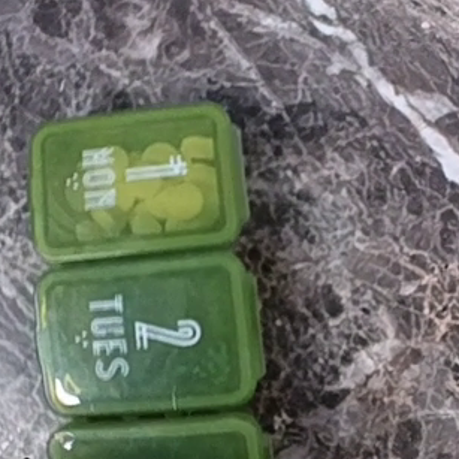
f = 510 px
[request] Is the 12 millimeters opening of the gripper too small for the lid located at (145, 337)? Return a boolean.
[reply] True
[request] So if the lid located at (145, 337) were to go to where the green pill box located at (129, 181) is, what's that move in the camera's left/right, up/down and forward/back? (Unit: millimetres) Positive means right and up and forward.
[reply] [-4, 28, 4]
